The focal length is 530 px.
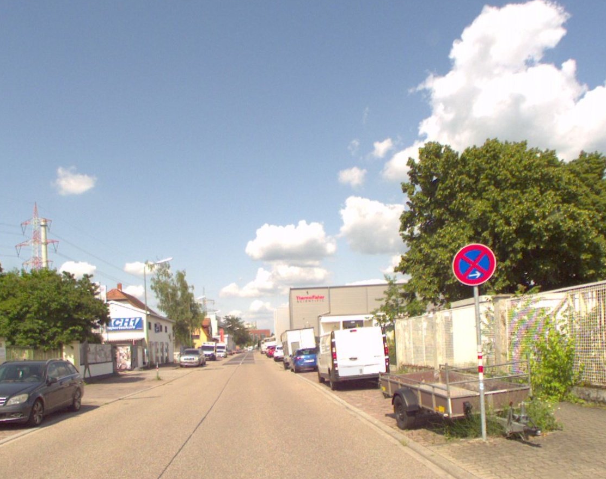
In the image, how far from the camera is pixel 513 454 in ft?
21.9

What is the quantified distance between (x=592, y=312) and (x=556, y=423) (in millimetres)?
3533

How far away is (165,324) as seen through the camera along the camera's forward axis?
5178cm

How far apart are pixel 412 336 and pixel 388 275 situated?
1561cm

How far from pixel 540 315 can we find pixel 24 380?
11877 mm

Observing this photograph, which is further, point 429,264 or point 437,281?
point 429,264

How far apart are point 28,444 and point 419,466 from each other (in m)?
6.54

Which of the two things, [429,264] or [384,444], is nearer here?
[384,444]

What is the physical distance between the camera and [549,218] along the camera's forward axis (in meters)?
25.8

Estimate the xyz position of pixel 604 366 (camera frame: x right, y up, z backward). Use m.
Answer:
(5.62, -2.42, -10.48)

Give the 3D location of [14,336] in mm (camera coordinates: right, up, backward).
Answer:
(-14015, -4516, -23741)

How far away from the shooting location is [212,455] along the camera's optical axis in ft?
22.6

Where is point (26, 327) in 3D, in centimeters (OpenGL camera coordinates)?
(-1322, -400, -2341)

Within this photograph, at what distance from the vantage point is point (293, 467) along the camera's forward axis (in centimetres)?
620

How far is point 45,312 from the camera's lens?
77.5 feet

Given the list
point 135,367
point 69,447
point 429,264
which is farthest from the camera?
point 135,367

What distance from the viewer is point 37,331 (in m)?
23.4

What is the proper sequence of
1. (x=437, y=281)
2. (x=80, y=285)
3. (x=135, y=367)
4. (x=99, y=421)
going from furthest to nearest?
(x=135, y=367) > (x=437, y=281) > (x=80, y=285) > (x=99, y=421)

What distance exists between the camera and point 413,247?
103ft

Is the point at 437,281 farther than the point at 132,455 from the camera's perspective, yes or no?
Yes

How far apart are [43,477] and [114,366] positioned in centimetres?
2697

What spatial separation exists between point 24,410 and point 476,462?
8849 mm

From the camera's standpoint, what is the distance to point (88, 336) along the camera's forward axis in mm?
27209
